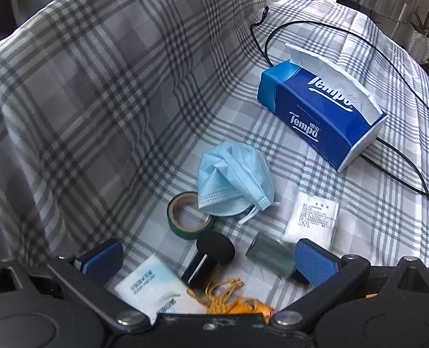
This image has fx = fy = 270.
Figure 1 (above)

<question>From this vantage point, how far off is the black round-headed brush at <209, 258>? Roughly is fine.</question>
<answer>237mm</answer>
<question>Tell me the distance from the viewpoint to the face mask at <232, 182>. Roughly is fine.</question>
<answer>265mm</answer>
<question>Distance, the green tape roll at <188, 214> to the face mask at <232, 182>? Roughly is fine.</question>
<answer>61mm</answer>
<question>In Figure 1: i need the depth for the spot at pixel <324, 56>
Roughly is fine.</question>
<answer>457mm</answer>
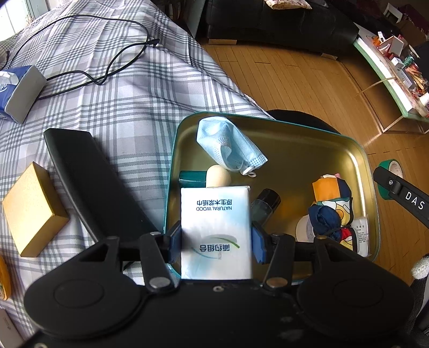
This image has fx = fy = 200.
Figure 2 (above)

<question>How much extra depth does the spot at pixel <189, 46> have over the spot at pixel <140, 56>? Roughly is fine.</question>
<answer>106mm</answer>
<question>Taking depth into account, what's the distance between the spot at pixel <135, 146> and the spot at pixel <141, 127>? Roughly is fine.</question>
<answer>30mm</answer>
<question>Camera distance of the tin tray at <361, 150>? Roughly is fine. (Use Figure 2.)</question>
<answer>274mm</answer>
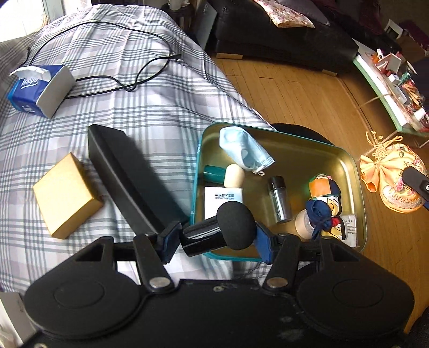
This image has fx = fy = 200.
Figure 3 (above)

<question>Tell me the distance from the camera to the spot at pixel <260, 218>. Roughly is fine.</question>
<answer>287mm</answer>
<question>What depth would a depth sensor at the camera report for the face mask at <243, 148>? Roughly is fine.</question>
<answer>260mm</answer>
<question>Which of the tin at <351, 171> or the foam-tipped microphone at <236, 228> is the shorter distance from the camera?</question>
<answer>the foam-tipped microphone</answer>
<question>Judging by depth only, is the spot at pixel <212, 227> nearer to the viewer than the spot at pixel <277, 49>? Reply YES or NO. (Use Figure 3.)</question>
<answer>YES</answer>
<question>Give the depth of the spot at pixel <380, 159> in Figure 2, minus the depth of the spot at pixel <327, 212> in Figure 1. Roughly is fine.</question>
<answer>583mm</answer>
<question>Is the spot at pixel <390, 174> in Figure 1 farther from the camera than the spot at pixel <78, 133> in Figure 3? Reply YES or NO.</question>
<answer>YES</answer>
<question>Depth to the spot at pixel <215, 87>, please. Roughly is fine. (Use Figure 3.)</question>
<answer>384mm</answer>
